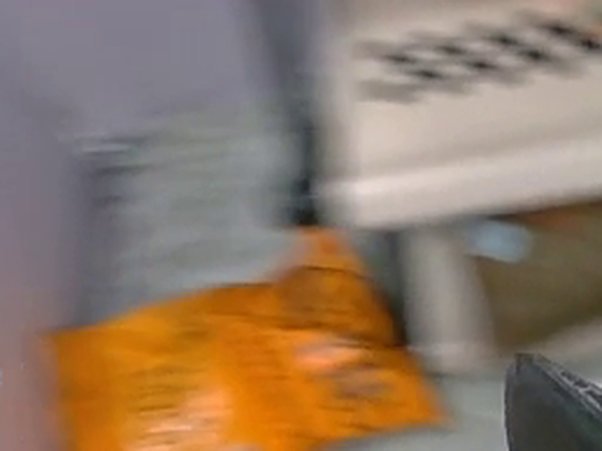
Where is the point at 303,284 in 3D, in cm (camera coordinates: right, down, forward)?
(0.1, 4.0, 60.6)

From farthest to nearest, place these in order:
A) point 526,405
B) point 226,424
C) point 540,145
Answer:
point 226,424 → point 540,145 → point 526,405

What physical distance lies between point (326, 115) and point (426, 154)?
0.184ft

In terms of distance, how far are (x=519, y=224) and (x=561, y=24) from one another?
0.532 ft

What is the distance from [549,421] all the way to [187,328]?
51.5cm

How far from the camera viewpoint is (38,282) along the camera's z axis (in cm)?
66.6

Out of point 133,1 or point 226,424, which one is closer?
point 226,424

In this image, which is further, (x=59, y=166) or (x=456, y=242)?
(x=59, y=166)

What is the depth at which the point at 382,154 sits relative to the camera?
413 mm

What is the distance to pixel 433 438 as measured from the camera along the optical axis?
22.75 inches

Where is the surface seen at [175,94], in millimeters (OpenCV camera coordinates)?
(-103, -107, 750)

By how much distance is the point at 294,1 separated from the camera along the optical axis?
49.2 centimetres

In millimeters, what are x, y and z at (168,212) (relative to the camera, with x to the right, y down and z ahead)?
(-106, -10, 728)

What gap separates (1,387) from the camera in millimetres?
592

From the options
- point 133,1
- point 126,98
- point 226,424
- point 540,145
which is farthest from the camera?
point 126,98

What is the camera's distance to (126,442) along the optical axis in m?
0.62

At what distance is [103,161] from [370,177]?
1.378ft

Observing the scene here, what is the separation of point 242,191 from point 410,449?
0.25 metres

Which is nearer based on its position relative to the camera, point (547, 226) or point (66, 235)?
point (547, 226)

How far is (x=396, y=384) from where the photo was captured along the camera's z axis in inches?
22.05

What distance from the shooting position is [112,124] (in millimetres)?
773

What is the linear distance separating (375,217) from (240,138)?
34.6 centimetres

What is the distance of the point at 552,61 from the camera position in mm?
415
